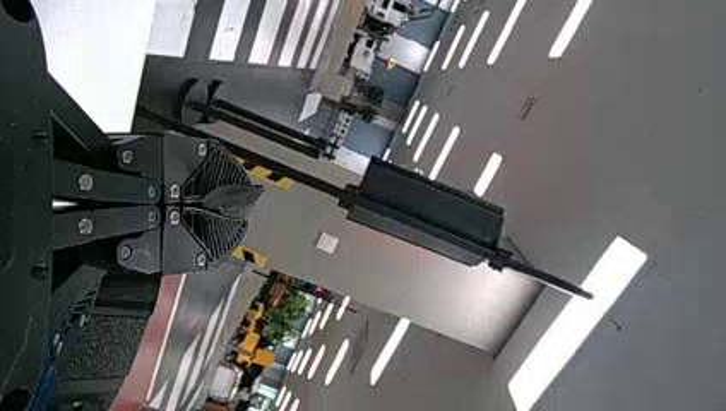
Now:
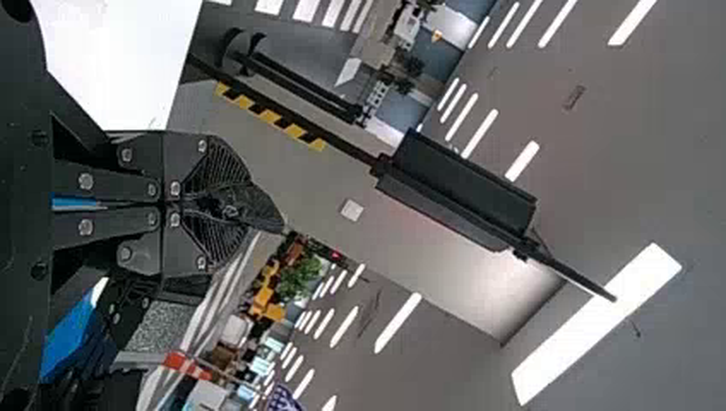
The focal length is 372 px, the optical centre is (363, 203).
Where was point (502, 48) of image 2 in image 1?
[455, 69]
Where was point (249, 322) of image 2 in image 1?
[238, 371]
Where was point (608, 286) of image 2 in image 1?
[584, 285]
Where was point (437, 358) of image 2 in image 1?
[433, 381]
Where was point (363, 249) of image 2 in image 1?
[344, 280]
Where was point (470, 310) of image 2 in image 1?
[457, 327]
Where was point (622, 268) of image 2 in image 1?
[593, 265]
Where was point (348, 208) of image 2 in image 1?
[323, 241]
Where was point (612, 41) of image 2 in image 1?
[551, 54]
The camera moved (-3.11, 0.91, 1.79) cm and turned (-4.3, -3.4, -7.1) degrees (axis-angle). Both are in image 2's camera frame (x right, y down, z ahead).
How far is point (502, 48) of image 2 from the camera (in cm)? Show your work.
In image 1: (455, 69)
Lens distortion: small
Corrected for the turn = (455, 69) rotated by (4.3, 3.4, 7.1) degrees = (500, 48)
Disparity in x = 500 − 502 = -2 px, too small to triangulate
Depth ≈ 752.9 cm
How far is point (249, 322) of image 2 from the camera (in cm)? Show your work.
In image 1: (238, 371)
Lens distortion: small
Corrected for the turn = (238, 371) rotated by (4.3, 3.4, 7.1) degrees = (248, 321)
Disparity in x = 248 − 249 = -1 px, too small to triangulate
Depth ≈ 876.2 cm
